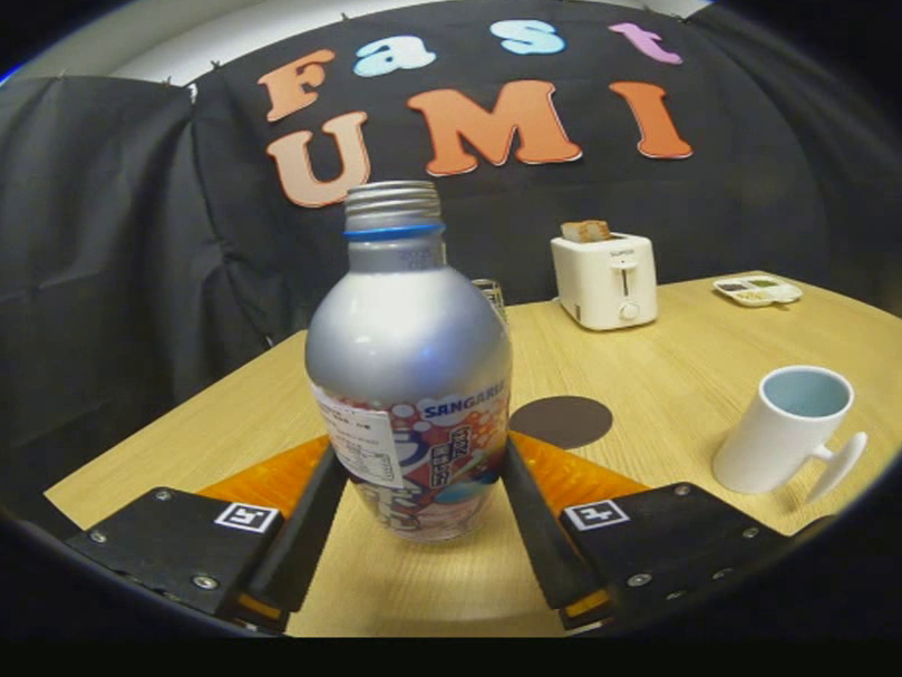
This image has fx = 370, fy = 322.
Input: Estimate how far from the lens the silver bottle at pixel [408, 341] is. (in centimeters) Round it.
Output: It's roughly 9 centimeters from the lens.
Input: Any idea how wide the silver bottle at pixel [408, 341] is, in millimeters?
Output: Around 57 millimeters across.
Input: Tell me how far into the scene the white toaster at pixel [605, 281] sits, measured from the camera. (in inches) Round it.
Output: Roughly 19 inches from the viewpoint.
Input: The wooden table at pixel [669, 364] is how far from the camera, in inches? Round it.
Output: It's 14 inches away.
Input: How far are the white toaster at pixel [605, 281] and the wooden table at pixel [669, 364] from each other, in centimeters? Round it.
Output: roughly 18 centimeters
